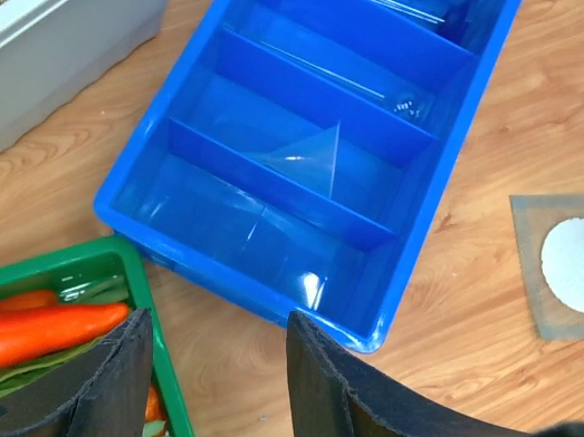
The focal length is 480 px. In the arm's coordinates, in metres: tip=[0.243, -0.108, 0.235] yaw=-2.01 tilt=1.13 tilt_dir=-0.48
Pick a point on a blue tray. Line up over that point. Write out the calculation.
Blue tray: at (121, 203)
Going straight down, the gripper lands at: (194, 354)
Gap right in the image ≈ -0.053 m
Gap up in the image ≈ 0.093 m
Image right, in the arm's axes = (cos(yaw), sin(yaw)) = (cos(-2.01), sin(-2.01)) = (-0.425, -0.905)
Image up, in the arm's axes = (-sin(yaw), cos(yaw)) = (0.905, -0.425)
Move = gap right * image right + gap up * image up = -0.053 * (-0.425, -0.905) + 0.093 * (0.905, -0.425) = (0.107, 0.008) m
Goal = tip + move = (0.243, -0.108) + (0.107, 0.008) = (0.350, -0.100) m
Length of the move = sqrt(0.107^2 + 0.008^2) = 0.107 m
Lined up to begin with (within 0.02 m)? 0.107 >= 0.02, so no
